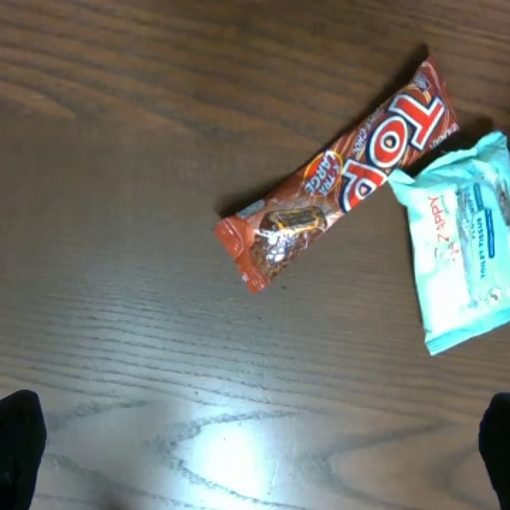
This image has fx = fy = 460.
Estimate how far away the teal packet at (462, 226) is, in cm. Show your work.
Physical span ~ 12.0 cm
Edge pixels: (446, 154), (486, 331)
Span in the image = sqrt((486 - 446)**2 + (331 - 154)**2) = 181 px
Depth = focal length * physical span / span in the image = 460 * 12.0 / 181 = 30.5 cm
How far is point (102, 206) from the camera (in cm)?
29.3
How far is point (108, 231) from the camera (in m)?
0.296
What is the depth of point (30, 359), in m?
0.302
